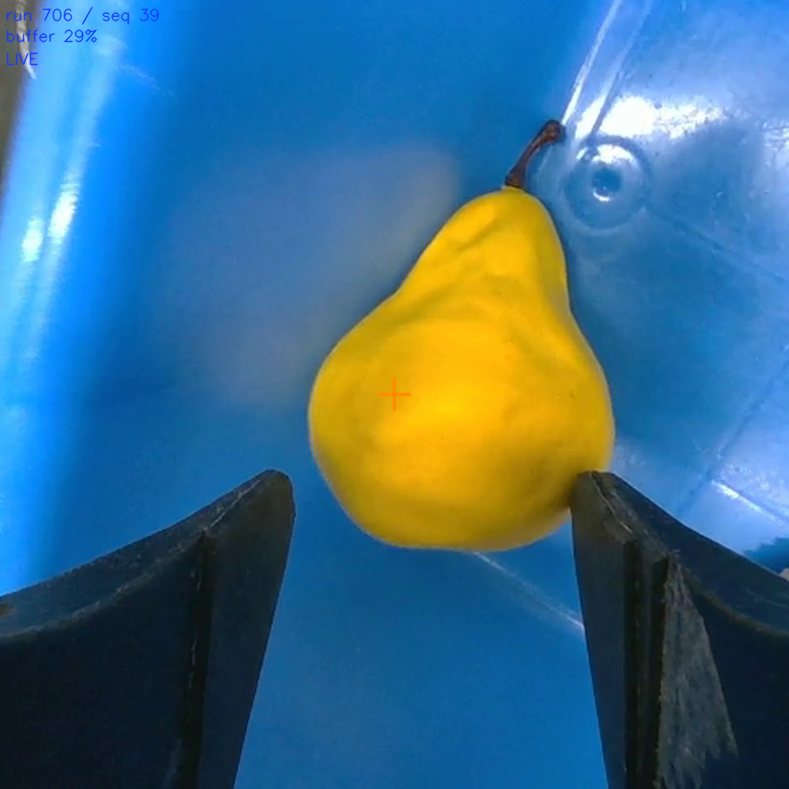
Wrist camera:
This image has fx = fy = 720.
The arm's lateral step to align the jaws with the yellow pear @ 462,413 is 7 millimetres to the right.
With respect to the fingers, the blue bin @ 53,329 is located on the left.
